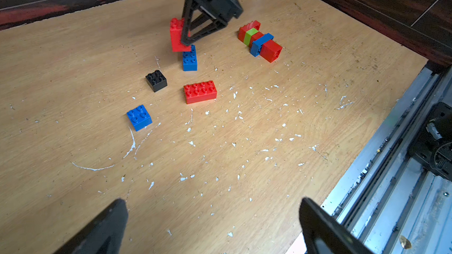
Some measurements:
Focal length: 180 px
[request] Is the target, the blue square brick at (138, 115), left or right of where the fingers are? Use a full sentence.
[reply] To reach the blue square brick at (138, 115), the hand has to go left.
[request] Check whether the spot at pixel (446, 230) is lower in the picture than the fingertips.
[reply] Yes.
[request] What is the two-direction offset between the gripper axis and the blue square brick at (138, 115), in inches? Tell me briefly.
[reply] Go 4.8 in left and 2.7 in down.
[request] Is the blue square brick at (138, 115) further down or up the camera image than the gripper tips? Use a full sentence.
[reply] In the camera image, the blue square brick at (138, 115) appears further up.
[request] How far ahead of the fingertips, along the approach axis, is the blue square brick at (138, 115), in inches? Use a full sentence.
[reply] The approach depth from the fingertips to the blue square brick at (138, 115) is about 8.2 in.
